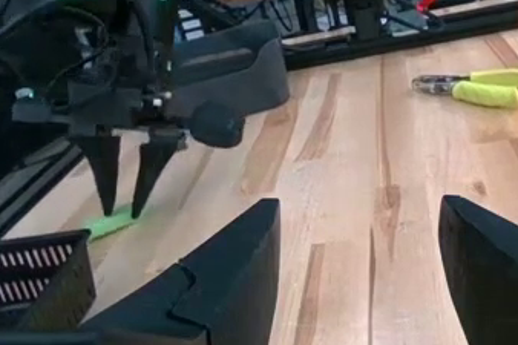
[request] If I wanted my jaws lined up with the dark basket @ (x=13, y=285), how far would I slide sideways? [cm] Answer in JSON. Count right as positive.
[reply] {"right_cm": -24.2}
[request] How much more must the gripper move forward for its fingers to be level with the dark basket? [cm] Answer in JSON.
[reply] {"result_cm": 21.2}
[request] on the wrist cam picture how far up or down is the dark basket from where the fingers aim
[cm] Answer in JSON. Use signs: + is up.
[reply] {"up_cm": -17.2}
